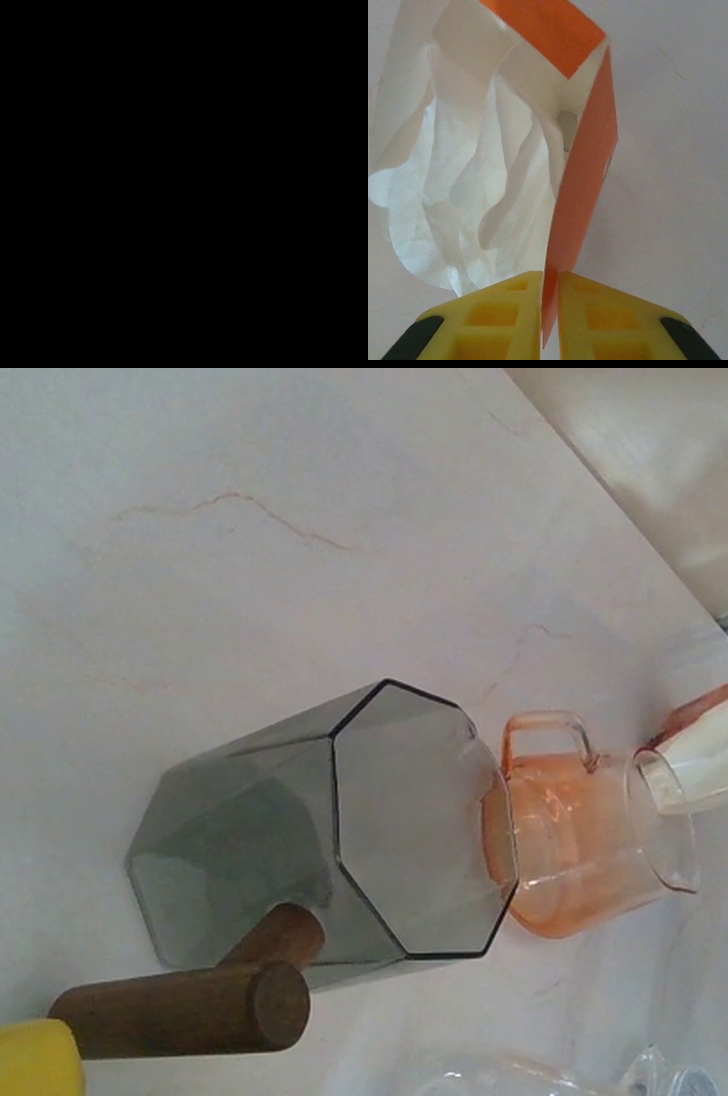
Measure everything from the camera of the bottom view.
Q1. fingertips to the grey dripper at x=330, y=823 under 3.8cm? (yes/no)
A1. No.

Q2. Give the along-axis distance from the fingertip plane to the orange dripper at x=588, y=857. Use centimetres. No need to be exact. Just the number.
A2. 23

Q3. How much lateral travel brings the tool tip in line with the orange dripper at x=588, y=857? Use centimetres. No need to be exact.
A3. 8 to the right

